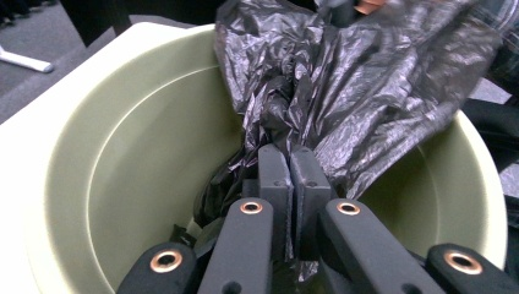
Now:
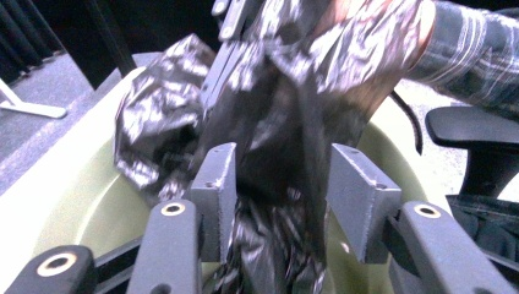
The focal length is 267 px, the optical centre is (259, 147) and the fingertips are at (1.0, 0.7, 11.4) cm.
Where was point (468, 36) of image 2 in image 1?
[508, 9]
